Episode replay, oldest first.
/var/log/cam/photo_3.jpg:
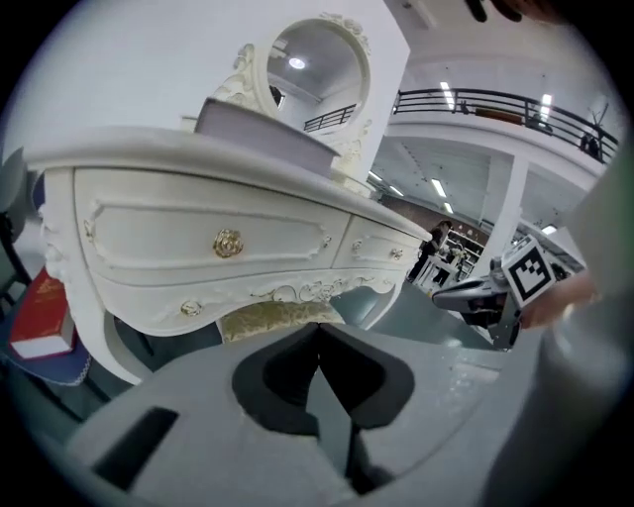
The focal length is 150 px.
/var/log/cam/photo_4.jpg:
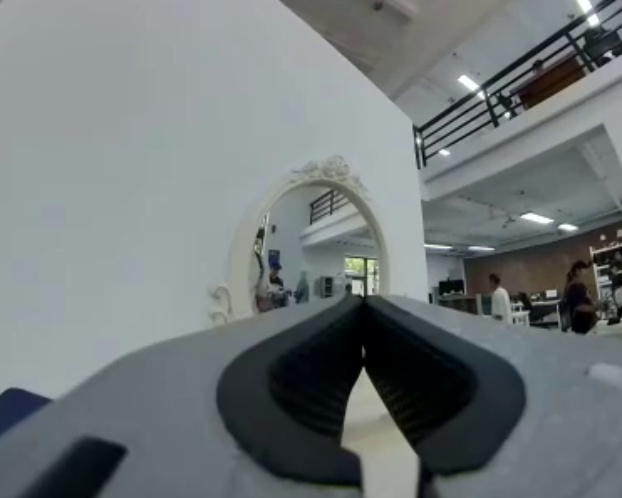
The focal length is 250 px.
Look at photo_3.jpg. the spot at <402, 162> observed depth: 11 ft.
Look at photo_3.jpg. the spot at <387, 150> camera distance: 10 ft.
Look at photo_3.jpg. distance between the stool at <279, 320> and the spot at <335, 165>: 2 ft.
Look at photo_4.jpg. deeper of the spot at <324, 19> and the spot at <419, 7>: The spot at <324, 19>.
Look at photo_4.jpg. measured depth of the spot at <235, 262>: 2 ft.
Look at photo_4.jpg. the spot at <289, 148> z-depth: 3 ft.
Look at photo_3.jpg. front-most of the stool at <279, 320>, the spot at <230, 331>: The spot at <230, 331>.
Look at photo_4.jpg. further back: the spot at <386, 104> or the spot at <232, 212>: The spot at <386, 104>.
